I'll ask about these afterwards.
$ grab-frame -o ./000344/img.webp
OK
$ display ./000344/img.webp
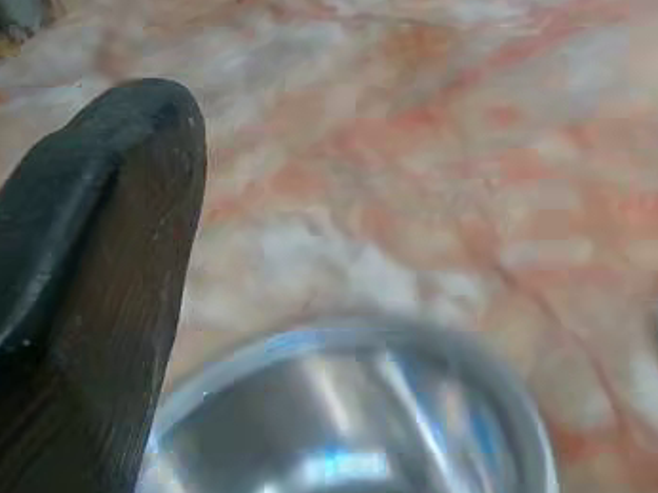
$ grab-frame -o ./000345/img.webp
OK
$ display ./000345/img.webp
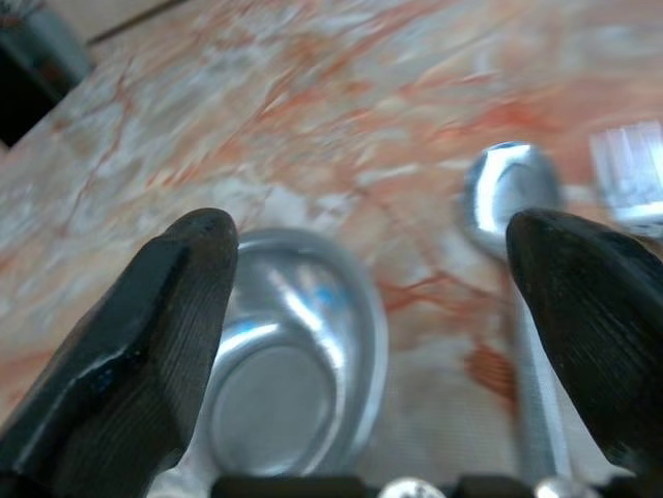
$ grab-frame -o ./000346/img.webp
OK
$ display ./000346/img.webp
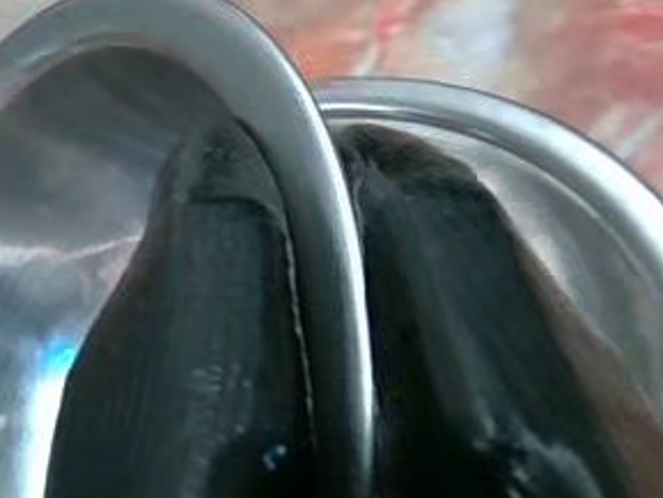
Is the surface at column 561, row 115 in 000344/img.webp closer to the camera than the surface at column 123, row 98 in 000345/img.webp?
Yes
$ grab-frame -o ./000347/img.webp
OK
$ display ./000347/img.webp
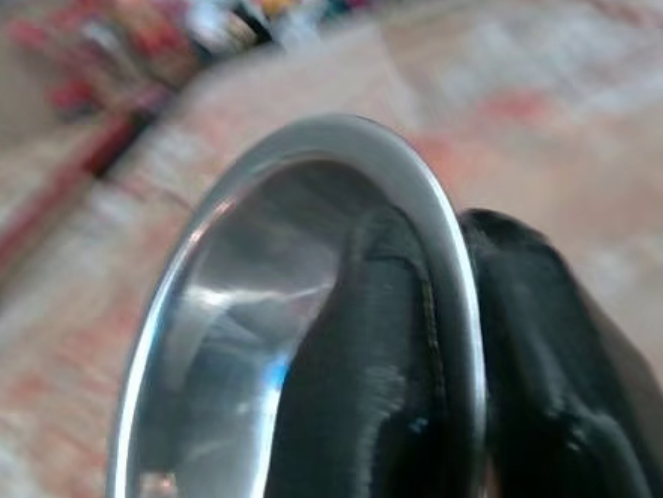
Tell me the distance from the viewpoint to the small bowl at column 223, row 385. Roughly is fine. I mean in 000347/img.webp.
~7 in
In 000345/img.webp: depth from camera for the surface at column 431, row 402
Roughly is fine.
~6 in
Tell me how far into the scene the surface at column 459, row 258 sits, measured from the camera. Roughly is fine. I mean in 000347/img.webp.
~3 in
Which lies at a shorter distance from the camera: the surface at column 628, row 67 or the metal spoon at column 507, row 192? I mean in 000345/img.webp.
The metal spoon at column 507, row 192
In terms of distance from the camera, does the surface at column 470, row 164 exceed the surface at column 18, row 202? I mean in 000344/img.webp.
Yes
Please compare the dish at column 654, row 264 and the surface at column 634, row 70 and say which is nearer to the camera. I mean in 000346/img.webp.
The dish at column 654, row 264
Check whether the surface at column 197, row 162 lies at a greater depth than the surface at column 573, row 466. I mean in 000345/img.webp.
Yes
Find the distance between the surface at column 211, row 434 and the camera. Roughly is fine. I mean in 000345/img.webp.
~7 in
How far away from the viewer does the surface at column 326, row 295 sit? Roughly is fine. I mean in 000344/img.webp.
~13 in
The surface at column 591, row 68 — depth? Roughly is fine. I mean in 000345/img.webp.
~9 in
